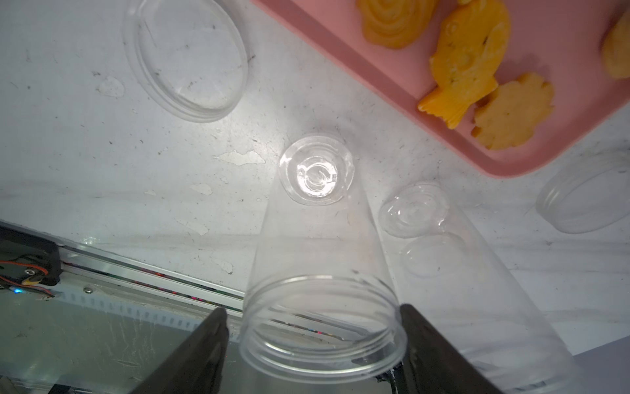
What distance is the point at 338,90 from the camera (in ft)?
0.475

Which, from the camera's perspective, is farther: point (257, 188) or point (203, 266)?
point (203, 266)

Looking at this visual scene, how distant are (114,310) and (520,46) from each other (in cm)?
49.0

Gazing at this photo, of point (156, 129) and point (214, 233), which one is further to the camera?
point (214, 233)

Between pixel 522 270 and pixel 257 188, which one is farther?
pixel 522 270

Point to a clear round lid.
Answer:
(185, 61)

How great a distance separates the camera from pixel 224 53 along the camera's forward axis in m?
0.133

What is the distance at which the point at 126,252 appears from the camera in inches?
9.31

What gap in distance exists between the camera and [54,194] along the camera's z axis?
195 mm

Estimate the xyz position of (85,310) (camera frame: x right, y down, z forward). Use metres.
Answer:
(-0.313, 0.153, 0.306)

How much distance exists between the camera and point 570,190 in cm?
18.7

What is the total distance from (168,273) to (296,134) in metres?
0.223

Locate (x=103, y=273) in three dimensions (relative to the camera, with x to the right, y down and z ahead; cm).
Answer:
(-24.6, 8.9, 26.1)

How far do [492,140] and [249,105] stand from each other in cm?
16.3

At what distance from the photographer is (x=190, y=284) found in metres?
0.269

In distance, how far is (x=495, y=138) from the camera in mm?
145

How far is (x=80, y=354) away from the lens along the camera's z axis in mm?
393

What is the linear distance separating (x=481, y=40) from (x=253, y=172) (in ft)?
0.525
